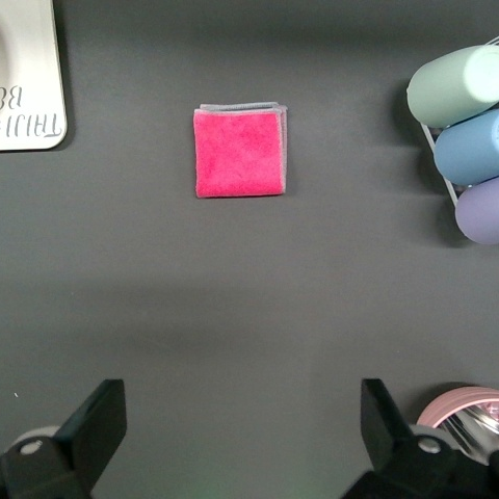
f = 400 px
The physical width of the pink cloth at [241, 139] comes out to 5 in.
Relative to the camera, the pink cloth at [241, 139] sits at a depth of 21 in.
